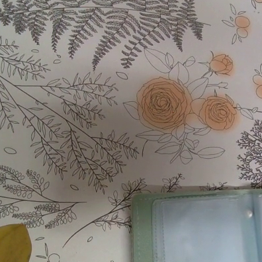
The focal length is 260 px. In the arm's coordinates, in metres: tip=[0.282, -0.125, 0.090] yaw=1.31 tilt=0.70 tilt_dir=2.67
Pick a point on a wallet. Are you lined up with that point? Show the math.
Wallet: pixel (144, 246)
Spot straight below the gripper: (136, 220)
Error right in the picture ≈ 0.005 m
Error up in the picture ≈ -0.016 m
Picture right, in the arm's axes = (cos(yaw), sin(yaw)) = (cos(1.31), sin(1.31)) = (0.258, 0.966)
Picture up, in the arm's axes = (-sin(yaw), cos(yaw)) = (-0.966, 0.258)
Move = error right × picture right + error up × picture up = 0.005 × (0.258, 0.966) + (-0.016) × (-0.966, 0.258) = (0.017, 0.001) m
Goal = tip + move = (0.282, -0.125) + (0.017, 0.001) = (0.299, -0.124) m
Distance to move = √(0.017² + 0.001²) = 0.017 m
Lined up (within 0.02 m)? 0.017 < 0.02, so yes
